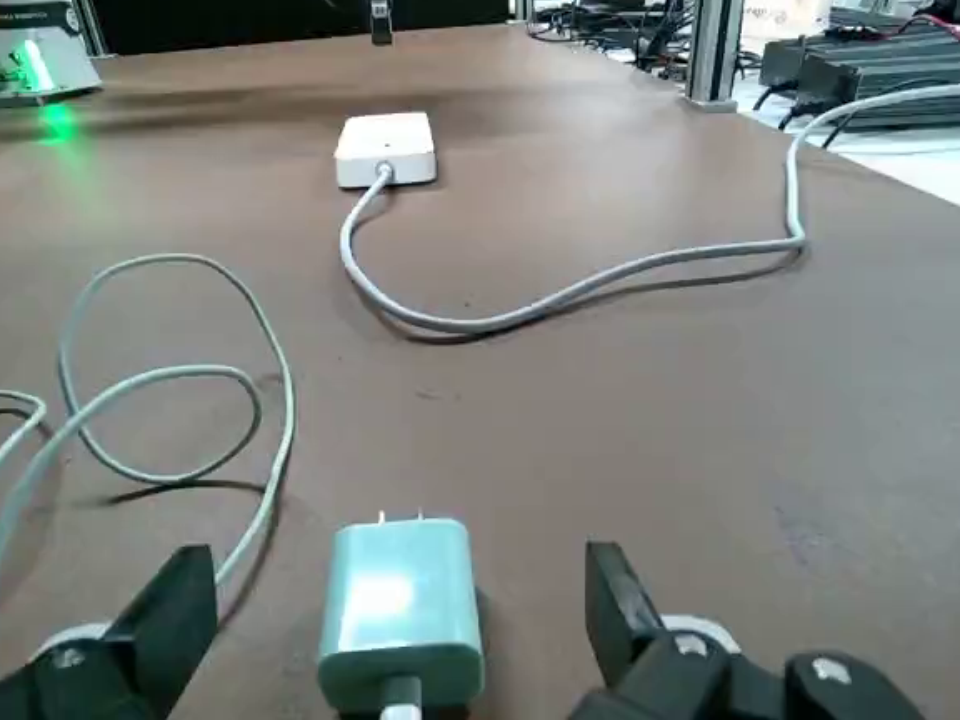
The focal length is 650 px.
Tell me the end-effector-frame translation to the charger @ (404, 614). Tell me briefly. 1 mm to the left, 21 mm down and 7 mm forward, relative to the hand.
